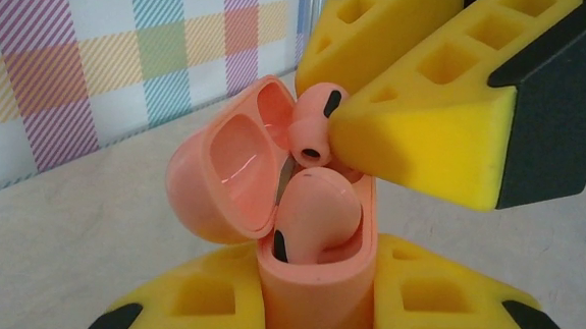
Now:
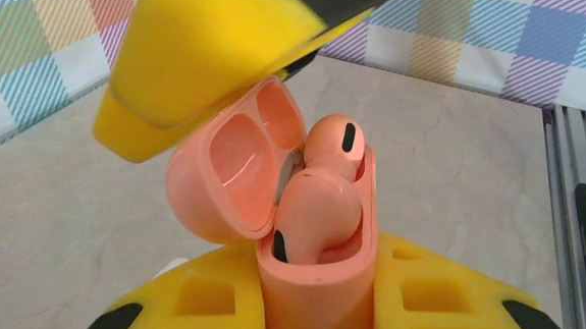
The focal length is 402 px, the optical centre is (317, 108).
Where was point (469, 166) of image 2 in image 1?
[559, 245]
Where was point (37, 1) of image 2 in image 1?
[187, 24]
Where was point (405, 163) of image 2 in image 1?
[488, 226]
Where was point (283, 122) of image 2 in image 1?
moved
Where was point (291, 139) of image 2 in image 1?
moved
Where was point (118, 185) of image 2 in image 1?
hidden
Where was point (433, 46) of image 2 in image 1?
hidden
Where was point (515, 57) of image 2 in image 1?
out of view
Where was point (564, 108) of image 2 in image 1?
out of view
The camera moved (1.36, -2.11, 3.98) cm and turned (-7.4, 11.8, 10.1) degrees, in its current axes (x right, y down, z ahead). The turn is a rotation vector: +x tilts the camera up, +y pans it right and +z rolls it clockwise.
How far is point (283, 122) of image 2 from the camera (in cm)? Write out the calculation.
Same point in image 1: it moved, so can't triangulate
Depth ≈ 10.4 cm
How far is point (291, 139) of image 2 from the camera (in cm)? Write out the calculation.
Same point in image 1: it moved, so can't triangulate
Depth ≈ 10.2 cm
